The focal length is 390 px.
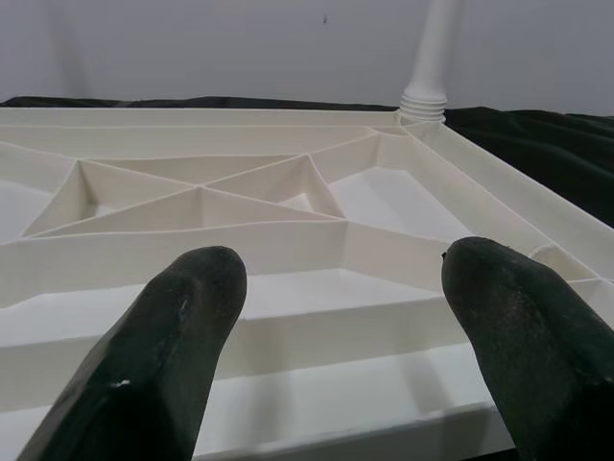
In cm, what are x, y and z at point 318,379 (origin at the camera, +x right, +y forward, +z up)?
(0.3, 16.1, -6.2)

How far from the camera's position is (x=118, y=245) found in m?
0.19

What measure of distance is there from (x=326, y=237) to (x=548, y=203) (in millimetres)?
145

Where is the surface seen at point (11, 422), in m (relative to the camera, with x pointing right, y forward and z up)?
(-0.102, 0.132, -0.066)

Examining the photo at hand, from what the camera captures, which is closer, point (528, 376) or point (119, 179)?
point (528, 376)

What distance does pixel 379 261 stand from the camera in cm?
21.7

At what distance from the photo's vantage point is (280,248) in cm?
21.5

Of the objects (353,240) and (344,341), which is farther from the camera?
(353,240)

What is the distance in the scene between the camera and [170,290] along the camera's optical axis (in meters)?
0.07

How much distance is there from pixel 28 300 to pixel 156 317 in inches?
6.17

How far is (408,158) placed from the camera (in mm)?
345

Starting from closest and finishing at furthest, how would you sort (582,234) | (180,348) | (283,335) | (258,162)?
1. (180,348)
2. (283,335)
3. (582,234)
4. (258,162)

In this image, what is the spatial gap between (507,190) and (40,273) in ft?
0.94

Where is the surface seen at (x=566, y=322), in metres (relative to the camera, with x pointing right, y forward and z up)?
(0.041, 0.063, -0.015)

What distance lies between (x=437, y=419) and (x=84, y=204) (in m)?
0.24

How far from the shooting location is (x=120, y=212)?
21.1 centimetres

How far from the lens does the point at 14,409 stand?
136 millimetres

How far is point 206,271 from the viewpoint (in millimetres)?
83

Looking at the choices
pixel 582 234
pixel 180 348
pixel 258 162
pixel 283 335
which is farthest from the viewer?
pixel 258 162

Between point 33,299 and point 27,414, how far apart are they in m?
0.06

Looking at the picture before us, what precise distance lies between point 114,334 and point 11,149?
281 millimetres

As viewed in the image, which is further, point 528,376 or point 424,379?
point 424,379

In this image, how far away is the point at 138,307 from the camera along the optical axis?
0.07m
